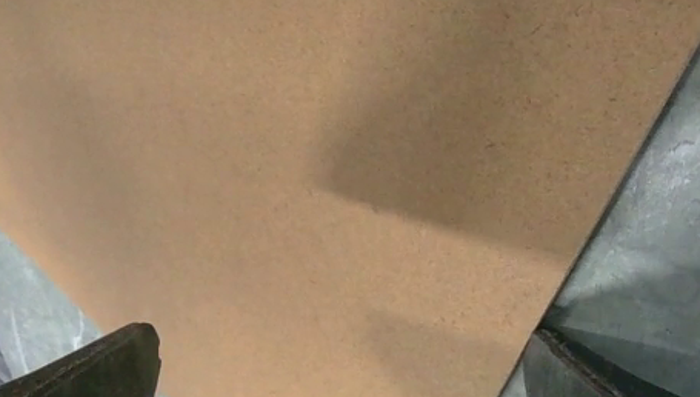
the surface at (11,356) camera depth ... 0.488m
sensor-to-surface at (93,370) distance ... 0.113m
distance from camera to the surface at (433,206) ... 0.153m
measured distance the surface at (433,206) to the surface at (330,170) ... 0.032m
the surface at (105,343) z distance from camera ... 0.125m
